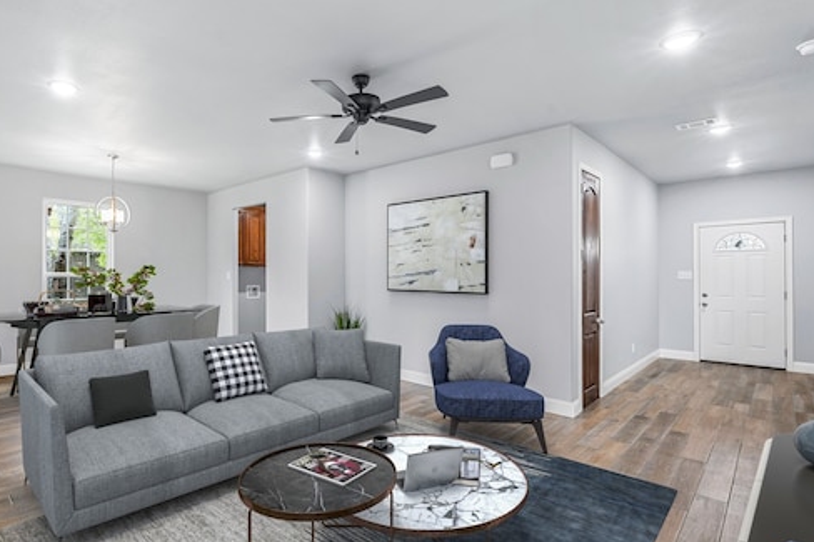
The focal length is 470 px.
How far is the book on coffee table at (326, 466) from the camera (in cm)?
211.5
